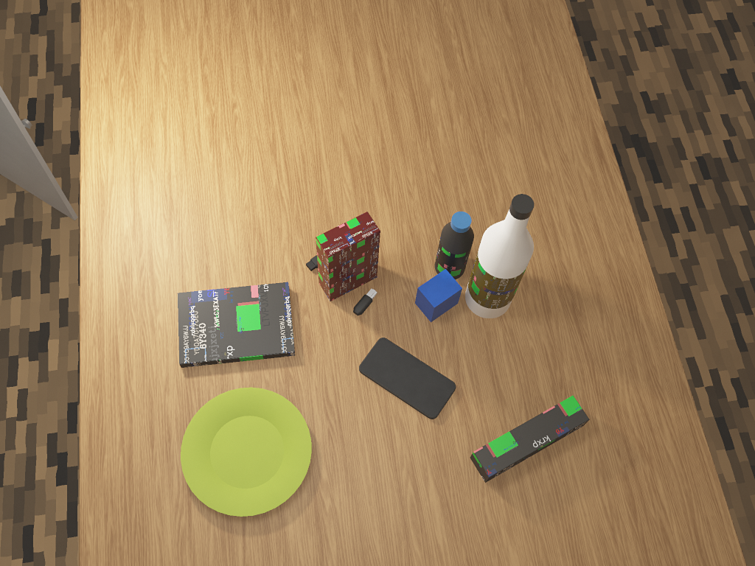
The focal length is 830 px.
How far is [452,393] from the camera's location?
128.5 cm

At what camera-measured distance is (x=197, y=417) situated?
1249 millimetres

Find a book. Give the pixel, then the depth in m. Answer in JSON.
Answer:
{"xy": [234, 324], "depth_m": 1.312}

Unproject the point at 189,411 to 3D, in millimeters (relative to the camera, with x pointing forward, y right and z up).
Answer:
(1267, -287, -197)

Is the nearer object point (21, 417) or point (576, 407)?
point (576, 407)

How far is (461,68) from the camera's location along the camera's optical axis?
156.7 cm

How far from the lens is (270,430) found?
1.25m

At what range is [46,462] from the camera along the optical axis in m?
2.16

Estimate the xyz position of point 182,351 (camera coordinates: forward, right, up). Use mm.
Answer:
(1290, -304, -107)

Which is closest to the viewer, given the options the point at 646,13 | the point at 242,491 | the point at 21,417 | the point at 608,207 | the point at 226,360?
the point at 242,491

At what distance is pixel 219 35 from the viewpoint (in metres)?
1.58

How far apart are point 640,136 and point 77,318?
181.7 cm

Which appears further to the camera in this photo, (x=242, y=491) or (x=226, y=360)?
(x=226, y=360)

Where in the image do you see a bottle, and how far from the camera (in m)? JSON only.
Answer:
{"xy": [455, 245], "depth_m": 1.273}

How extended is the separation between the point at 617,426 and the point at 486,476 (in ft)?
0.76

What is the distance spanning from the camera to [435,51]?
62.31 inches

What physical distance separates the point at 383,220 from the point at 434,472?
43.7 centimetres

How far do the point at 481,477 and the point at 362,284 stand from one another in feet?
1.19

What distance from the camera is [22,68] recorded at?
2.70 metres
